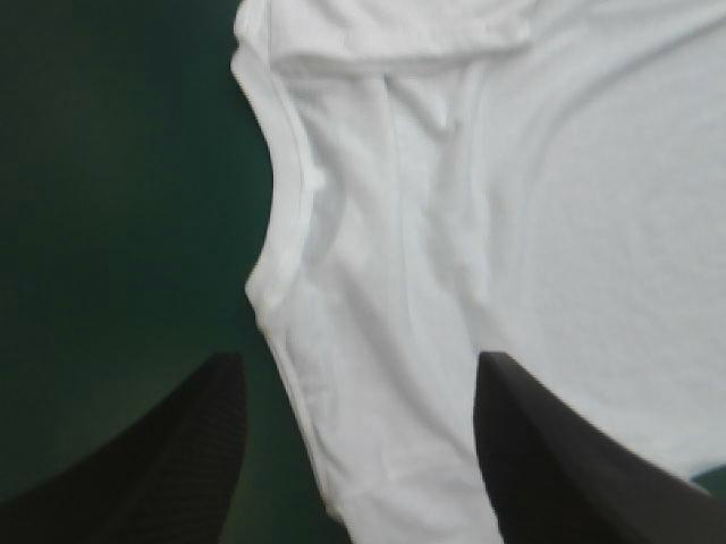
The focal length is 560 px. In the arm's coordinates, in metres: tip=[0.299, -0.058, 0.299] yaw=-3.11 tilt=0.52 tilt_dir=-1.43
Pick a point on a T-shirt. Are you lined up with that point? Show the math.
T-shirt: pixel (477, 204)
Spot straight below the gripper: (386, 353)
Gap right in the image ≈ 0.059 m
Gap up in the image ≈ 0.088 m
Image right, in the arm's axes = (cos(yaw), sin(yaw)) = (cos(-3.11), sin(-3.11)) = (-1.000, -0.032)
Image up, in the arm's axes = (-sin(yaw), cos(yaw)) = (0.032, -1.000)
Move = gap right × image right + gap up × image up = 0.059 × (-1.000, -0.032) + 0.088 × (0.032, -1.000) = (-0.056, -0.090) m
New position = tip + move = (0.299, -0.058) + (-0.056, -0.090) = (0.243, -0.148) m
Distance to move = √((-0.056)² + (-0.090)²) = 0.106 m
Lined up (within 0.02 m)? 0.106 ≥ 0.02, so no
